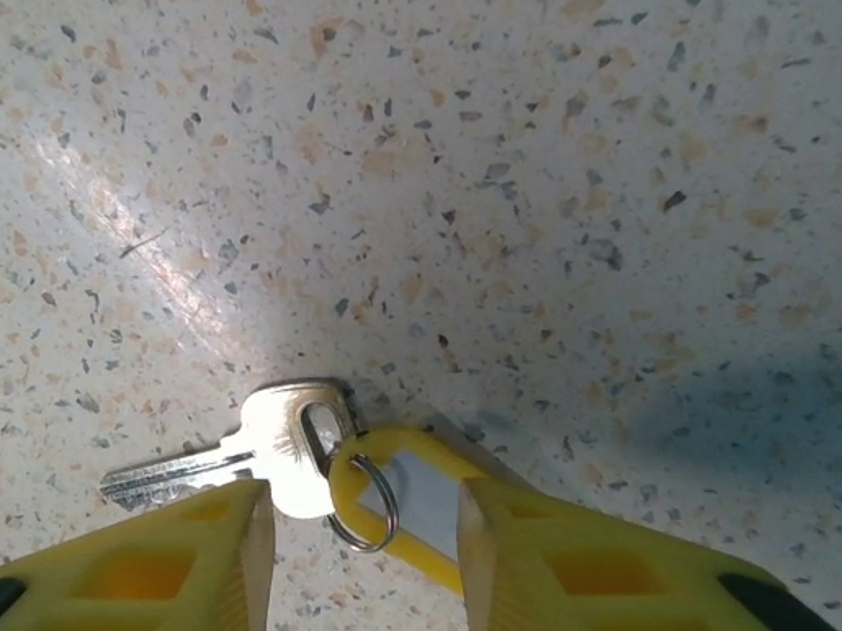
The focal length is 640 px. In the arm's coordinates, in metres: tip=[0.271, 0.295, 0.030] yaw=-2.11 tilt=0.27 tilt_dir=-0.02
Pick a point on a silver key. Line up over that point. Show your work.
Silver key: pixel (278, 447)
Spot straight below the gripper: (377, 454)
Offset right in the picture ≈ -0.018 m
Offset up in the picture ≈ -0.001 m
Picture right, in the arm's axes = (cos(yaw), sin(yaw)) = (cos(-2.11), sin(-2.11)) = (-0.513, -0.858)
Picture up, in the arm's axes = (-sin(yaw), cos(yaw)) = (0.858, -0.513)
Move = offset right · picture right + offset up · picture up = -0.018 · (-0.513, -0.858) + (-0.001) · (0.858, -0.513) = (0.008, 0.016) m
Goal = tip + move = (0.271, 0.295) + (0.008, 0.016) = (0.279, 0.311) m
Distance to move = √(0.008² + 0.016²) = 0.018 m
Lined up already (within 0.02 m)? 0.018 < 0.02, so yes
